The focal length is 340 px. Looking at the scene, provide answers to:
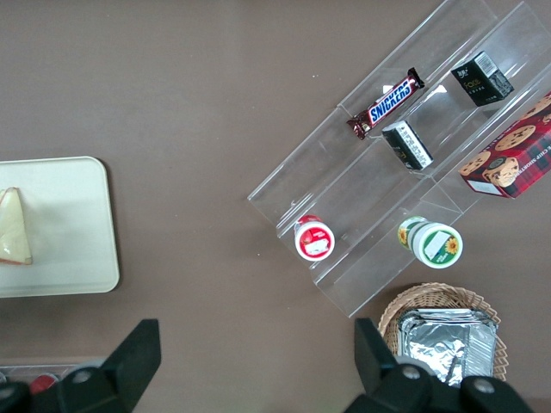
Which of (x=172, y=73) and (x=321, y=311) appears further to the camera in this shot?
(x=321, y=311)

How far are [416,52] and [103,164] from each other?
1.897 feet

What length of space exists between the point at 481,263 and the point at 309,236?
1.331ft

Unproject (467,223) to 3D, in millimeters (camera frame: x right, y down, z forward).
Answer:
(343, 36, 630)

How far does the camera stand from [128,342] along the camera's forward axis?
119 mm

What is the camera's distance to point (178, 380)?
67.3cm

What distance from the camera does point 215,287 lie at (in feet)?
2.128

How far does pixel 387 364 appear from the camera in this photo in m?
0.105

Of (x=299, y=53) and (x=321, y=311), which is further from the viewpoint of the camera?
(x=321, y=311)

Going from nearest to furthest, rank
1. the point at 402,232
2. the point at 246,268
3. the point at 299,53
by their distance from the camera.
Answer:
the point at 402,232 → the point at 299,53 → the point at 246,268

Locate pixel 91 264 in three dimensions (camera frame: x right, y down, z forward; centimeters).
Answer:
(-35.3, 11.3, 64.2)

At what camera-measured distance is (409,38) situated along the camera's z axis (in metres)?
0.577

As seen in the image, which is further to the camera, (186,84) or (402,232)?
(186,84)

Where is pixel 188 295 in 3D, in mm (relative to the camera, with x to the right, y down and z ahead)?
(-175, 175, 652)

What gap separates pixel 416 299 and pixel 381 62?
1.410ft

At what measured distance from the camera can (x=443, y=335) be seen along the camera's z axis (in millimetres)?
609

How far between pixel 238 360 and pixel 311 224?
387mm

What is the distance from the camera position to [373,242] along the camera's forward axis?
0.613 metres

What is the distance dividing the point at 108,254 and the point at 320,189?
409 mm

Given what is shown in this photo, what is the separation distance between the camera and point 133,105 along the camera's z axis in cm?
60.2

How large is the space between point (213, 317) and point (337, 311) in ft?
0.782

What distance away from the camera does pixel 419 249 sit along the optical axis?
1.294 feet

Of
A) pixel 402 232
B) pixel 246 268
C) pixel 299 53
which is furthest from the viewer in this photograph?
pixel 246 268
